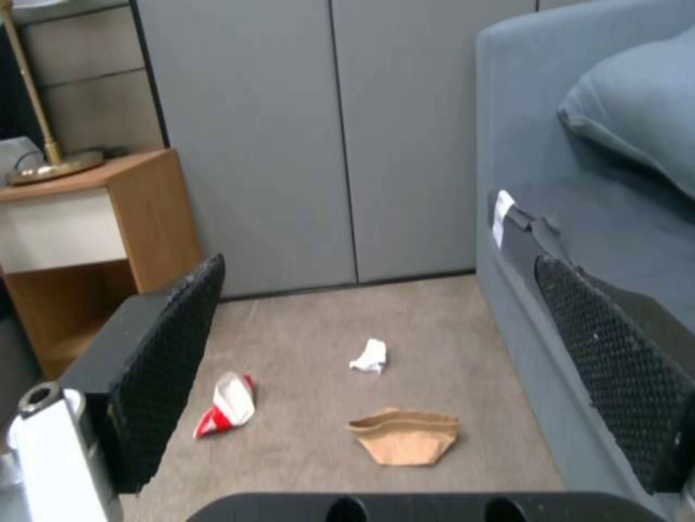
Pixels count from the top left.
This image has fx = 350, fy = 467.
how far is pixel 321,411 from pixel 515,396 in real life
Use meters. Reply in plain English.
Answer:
Around 0.441 metres, point to point.
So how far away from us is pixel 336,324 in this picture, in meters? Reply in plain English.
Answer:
1.117 metres or so.
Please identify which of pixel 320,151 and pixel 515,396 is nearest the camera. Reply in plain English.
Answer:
Pixel 515,396, by the look of it.
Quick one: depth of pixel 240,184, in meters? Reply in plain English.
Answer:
About 1.186 metres from the camera.
